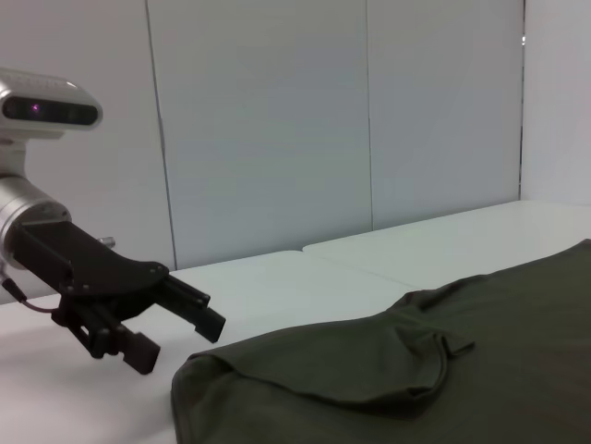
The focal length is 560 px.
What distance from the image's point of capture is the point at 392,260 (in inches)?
33.44

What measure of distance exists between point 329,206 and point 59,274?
0.627m

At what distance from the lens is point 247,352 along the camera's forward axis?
1.687 feet

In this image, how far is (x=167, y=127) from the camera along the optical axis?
835 millimetres

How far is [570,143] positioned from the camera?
1151 mm

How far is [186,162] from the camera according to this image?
0.858m

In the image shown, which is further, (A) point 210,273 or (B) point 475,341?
(A) point 210,273

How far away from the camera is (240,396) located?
1.441 ft

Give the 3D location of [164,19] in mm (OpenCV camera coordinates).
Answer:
(-195, -291, 807)

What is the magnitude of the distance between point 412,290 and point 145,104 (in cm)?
45.9

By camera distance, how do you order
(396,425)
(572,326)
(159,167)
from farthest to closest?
1. (159,167)
2. (572,326)
3. (396,425)

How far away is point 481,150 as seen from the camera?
46.96 inches

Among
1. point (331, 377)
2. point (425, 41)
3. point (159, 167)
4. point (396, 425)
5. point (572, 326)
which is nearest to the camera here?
point (396, 425)

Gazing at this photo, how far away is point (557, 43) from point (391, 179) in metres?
0.442

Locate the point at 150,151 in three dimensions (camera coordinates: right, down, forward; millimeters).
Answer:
(-222, -106, 826)

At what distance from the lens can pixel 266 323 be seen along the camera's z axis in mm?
620

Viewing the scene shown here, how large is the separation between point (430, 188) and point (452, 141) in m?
0.106

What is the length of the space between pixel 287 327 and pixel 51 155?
0.410 metres

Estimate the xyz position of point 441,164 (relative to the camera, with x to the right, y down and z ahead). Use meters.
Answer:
(0.287, -0.121, 1.143)

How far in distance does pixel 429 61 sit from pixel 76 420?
0.895 meters

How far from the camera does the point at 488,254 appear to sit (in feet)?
2.766

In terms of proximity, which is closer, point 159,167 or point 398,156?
point 159,167

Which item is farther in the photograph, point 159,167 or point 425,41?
point 425,41
